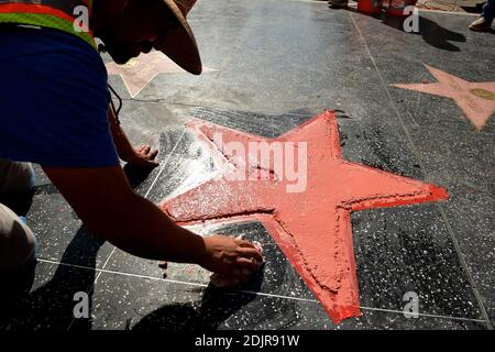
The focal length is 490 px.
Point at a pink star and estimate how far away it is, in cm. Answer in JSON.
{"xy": [303, 208], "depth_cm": 136.3}
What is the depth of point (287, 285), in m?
1.21
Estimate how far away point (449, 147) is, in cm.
163.2
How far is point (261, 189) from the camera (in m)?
1.43
